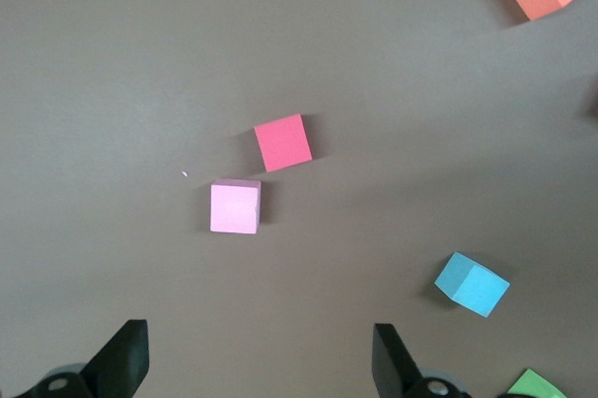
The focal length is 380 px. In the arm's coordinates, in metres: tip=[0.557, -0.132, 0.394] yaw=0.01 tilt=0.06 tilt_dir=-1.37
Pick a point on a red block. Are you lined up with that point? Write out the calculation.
Red block: at (283, 143)
Spot straight below the gripper: (274, 199)
Gap right in the image ≈ 0.014 m
Gap up in the image ≈ 0.082 m
Image right, in the arm's axes = (cos(yaw), sin(yaw)) = (cos(0.01), sin(0.01)) = (1.000, 0.010)
Image up, in the arm's axes = (-sin(yaw), cos(yaw)) = (-0.010, 1.000)
Move = gap right × image right + gap up × image up = 0.014 × (1.000, 0.010) + 0.082 × (-0.010, 1.000) = (0.013, 0.082) m
Goal = tip + move = (0.557, -0.132) + (0.013, 0.082) = (0.570, -0.050) m
Length of the move = √(0.013² + 0.082²) = 0.083 m
Lined up (within 0.02 m)? 0.083 ≥ 0.02, so no
